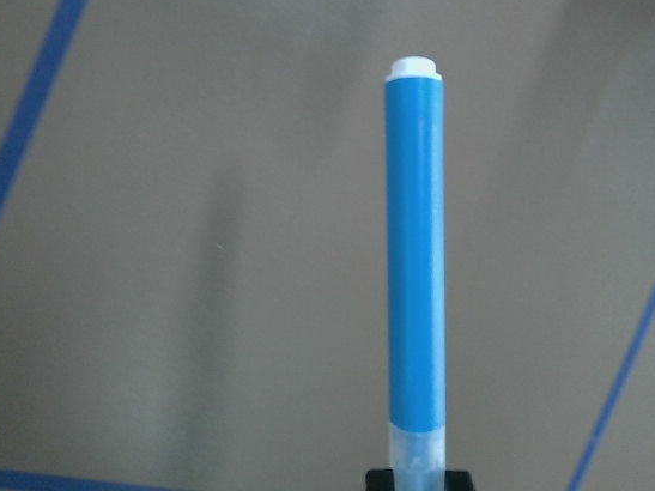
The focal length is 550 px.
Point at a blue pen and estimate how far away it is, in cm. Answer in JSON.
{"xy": [413, 83], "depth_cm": 13.3}
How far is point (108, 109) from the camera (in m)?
0.253
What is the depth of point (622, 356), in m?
0.391
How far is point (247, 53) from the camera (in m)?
0.270
